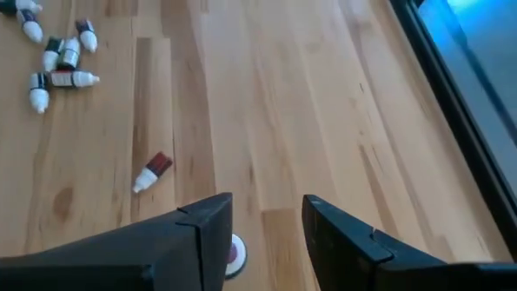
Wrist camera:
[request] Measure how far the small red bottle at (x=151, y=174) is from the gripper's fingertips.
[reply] 20.2 centimetres
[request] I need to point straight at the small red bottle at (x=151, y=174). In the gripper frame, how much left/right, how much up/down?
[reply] left 10.4 centimetres; down 6.1 centimetres
